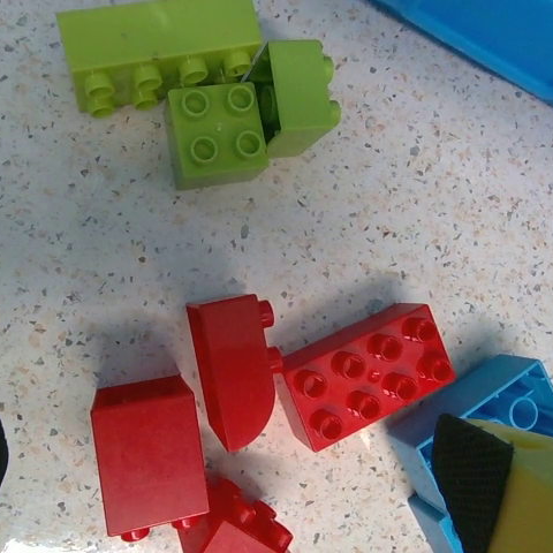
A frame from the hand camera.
### Suppose the blue brick at x=490, y=403 and the smooth-sided block at x=146, y=455 swapped positions. From the camera's view, which side of the smooth-sided block at x=146, y=455 would the blue brick at x=490, y=403 sit on, right or left?
left

### A horizontal scan of the image sees the smooth-sided block at x=146, y=455 before the blue brick at x=490, y=403. At which edge, left or right, does the scan finish?
right

